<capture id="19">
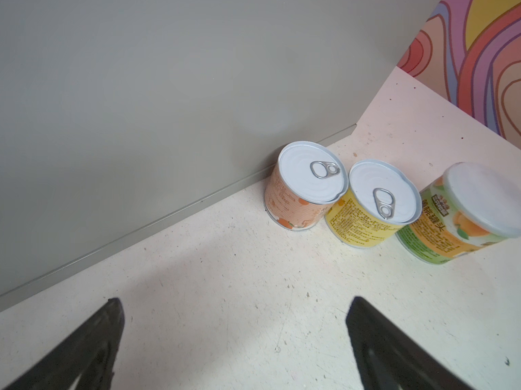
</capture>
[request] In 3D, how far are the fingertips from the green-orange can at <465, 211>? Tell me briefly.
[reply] 244 mm.
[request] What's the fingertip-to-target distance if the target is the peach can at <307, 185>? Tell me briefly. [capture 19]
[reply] Around 160 mm to the peach can at <307, 185>.
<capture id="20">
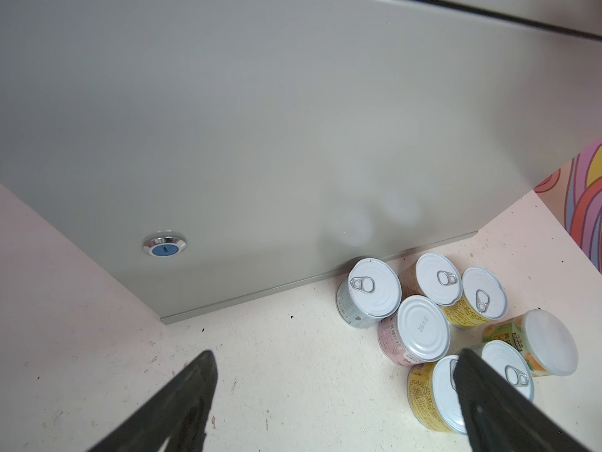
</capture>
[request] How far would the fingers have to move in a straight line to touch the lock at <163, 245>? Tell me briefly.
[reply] My estimate: 152 mm.
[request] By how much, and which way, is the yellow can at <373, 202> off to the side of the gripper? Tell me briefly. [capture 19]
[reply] 140 mm to the right.
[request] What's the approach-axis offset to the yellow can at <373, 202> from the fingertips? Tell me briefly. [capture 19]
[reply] Roughly 133 mm.
